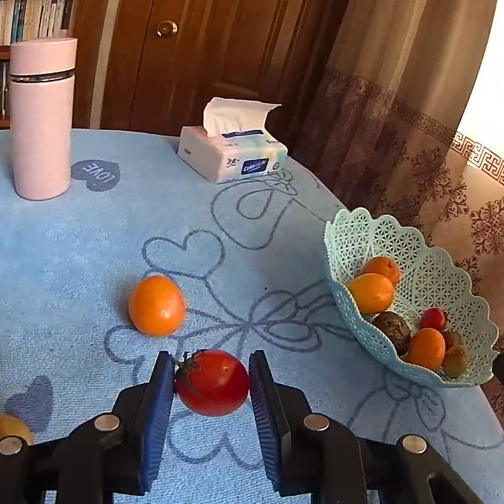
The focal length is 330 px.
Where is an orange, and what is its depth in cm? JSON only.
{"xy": [156, 305], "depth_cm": 20.4}
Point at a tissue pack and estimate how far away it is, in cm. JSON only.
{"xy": [233, 157], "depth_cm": 38.6}
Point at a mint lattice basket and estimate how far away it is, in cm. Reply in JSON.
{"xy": [374, 240], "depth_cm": 33.3}
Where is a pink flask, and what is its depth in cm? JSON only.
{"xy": [42, 117], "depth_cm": 24.5}
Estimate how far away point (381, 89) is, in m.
0.710
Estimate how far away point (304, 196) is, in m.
0.430
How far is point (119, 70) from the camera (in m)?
1.047
